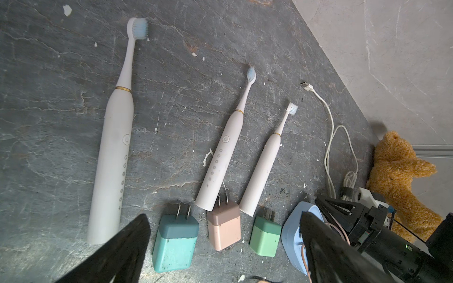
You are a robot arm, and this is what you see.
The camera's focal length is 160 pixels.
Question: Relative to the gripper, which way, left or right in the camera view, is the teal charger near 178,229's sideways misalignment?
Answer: Left

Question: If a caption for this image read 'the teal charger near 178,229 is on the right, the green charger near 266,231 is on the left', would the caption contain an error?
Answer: Yes

